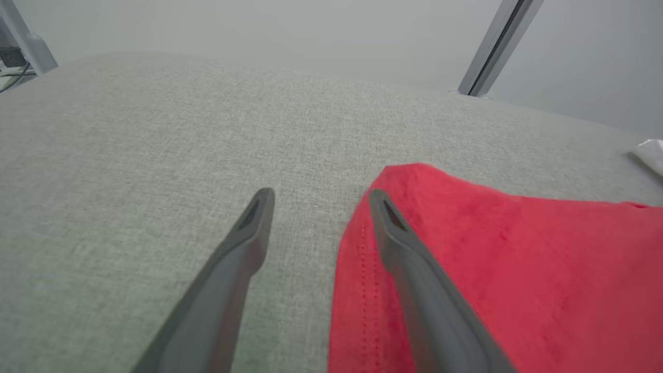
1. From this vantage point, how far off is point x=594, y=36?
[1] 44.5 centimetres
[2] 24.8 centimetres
[1]
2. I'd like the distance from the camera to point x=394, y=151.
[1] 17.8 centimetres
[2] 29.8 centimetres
[1]
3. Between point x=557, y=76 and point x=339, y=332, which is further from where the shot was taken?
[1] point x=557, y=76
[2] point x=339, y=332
[1]
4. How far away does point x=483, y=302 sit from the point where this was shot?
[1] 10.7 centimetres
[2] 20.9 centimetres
[1]
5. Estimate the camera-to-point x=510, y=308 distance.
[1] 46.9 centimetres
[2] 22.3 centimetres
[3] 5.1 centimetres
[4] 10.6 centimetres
[4]
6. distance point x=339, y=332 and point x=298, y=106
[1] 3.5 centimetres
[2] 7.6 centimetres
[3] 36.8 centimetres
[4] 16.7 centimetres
[4]
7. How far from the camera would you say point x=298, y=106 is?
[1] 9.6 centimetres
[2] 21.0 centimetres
[2]
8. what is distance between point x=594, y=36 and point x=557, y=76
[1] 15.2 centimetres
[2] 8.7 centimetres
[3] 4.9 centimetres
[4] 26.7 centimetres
[2]
